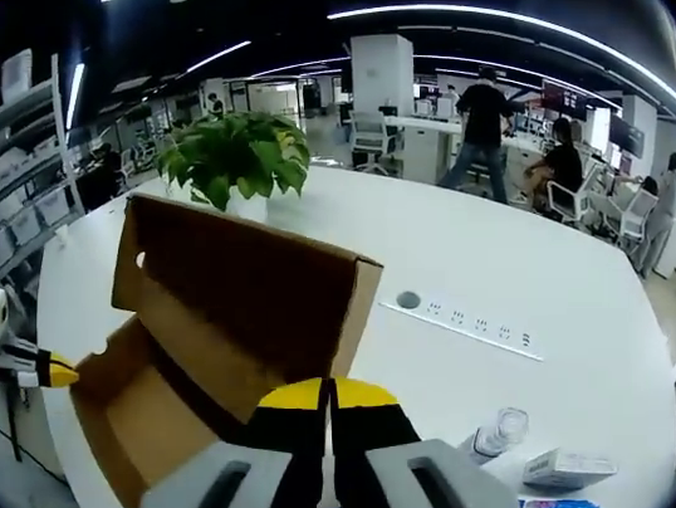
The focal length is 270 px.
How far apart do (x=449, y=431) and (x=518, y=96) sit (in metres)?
6.13

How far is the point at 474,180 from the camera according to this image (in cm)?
266.7

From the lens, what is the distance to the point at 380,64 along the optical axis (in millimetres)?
4224

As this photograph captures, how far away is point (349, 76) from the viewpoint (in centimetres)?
475.8

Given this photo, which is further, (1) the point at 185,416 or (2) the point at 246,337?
(1) the point at 185,416

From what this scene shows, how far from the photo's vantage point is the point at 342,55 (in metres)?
4.55

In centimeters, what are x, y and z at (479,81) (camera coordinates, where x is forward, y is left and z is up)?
(183.9, -134.5, 163.7)

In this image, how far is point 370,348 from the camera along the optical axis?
0.34m

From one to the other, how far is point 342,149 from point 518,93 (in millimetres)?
4005

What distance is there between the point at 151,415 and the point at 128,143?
6.66m

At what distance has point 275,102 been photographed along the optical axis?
5.41m

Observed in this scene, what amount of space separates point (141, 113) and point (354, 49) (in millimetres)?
4943

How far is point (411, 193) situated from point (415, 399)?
2.201ft

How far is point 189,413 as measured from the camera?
0.807ft

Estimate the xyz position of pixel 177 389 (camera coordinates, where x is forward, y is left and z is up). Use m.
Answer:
(0.273, 0.214, -0.180)

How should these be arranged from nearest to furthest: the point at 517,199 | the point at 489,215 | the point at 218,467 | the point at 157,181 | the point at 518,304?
the point at 218,467 < the point at 518,304 < the point at 489,215 < the point at 157,181 < the point at 517,199

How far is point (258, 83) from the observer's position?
16.850 feet

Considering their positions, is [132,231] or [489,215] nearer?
[132,231]

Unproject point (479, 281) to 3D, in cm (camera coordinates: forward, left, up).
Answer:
(44.7, -26.7, -4.9)

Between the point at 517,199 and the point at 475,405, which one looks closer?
the point at 475,405

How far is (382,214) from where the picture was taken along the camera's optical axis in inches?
26.88

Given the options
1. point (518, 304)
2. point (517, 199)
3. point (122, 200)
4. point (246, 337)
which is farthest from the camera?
point (517, 199)

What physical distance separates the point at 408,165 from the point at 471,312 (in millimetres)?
2821
